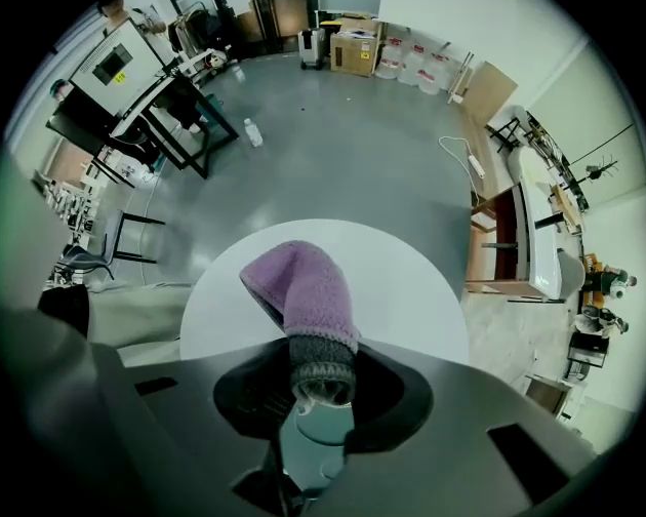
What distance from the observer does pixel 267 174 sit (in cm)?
101.3

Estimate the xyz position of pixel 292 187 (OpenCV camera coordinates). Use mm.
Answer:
(-202, -477, 979)

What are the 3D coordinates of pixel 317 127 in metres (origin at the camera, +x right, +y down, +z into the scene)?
(-0.048, -1.081, 1.070)

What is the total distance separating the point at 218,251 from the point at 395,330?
1.104 m

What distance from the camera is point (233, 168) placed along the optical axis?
3.438 feet

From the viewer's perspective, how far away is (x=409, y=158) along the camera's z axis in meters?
0.970

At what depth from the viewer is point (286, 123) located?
3.620ft

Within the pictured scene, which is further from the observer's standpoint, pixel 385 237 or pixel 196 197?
pixel 196 197

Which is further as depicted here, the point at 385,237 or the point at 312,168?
the point at 312,168

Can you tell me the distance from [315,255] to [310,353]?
64mm

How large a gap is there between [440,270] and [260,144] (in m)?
1.610

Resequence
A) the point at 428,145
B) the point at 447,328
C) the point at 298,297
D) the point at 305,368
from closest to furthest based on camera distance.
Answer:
the point at 305,368
the point at 298,297
the point at 447,328
the point at 428,145

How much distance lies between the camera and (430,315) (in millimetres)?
193

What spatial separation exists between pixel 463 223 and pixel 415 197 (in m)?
0.409

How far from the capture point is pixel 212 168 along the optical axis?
1067mm

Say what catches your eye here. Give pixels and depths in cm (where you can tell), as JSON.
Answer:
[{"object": "white tabletop", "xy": [414, 295], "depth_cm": 20.0}, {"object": "box", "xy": [354, 55]}, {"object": "cloth", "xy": [303, 289], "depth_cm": 9.4}]

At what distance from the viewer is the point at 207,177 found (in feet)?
3.453

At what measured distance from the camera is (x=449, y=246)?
0.840 m
